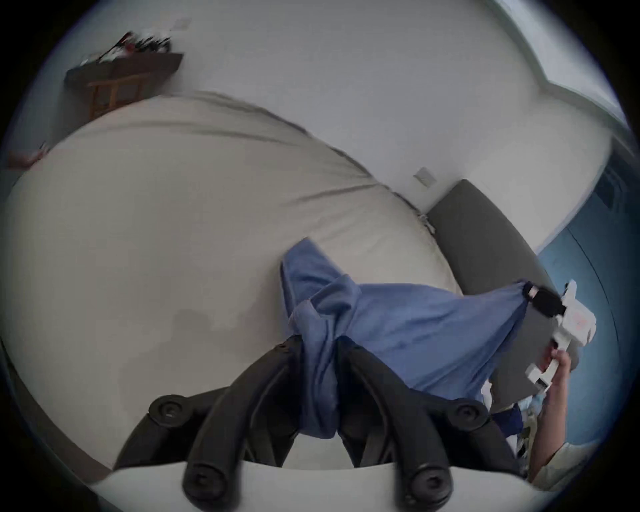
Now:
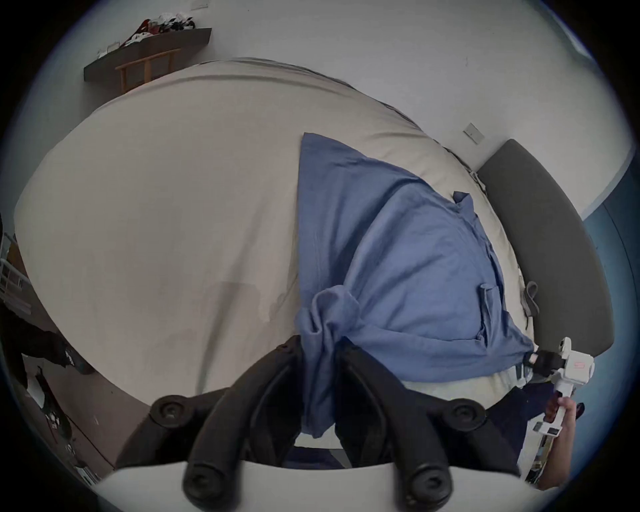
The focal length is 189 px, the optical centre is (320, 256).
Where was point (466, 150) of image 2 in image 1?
[416, 193]
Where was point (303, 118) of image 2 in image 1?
[227, 184]
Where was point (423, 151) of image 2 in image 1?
[365, 204]
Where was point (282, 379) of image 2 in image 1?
on the gripper
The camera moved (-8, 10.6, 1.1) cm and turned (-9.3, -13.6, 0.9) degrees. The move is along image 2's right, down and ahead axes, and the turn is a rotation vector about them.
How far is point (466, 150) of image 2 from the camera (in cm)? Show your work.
Same point in image 1: (416, 193)
Lens distortion: too large to triangulate
Depth ≈ 100.3 cm
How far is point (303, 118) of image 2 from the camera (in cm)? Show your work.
Same point in image 1: (227, 184)
Lens distortion: too large to triangulate
Depth ≈ 36.5 cm
